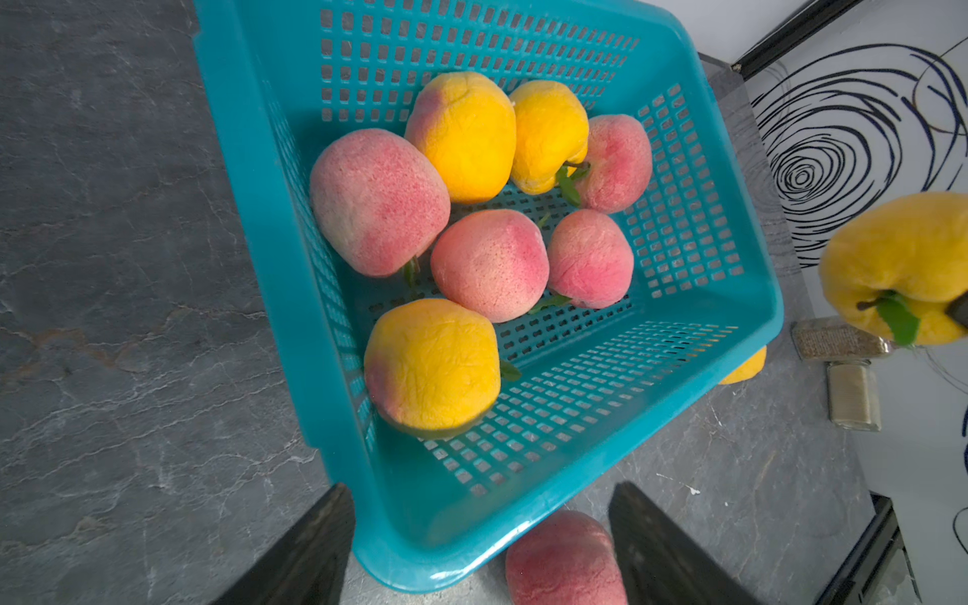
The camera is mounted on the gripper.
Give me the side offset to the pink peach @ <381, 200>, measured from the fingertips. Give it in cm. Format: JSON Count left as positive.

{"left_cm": 4.8}

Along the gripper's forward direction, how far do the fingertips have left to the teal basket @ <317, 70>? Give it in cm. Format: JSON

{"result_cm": 16.2}

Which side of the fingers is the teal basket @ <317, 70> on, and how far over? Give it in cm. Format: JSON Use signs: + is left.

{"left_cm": 9.1}

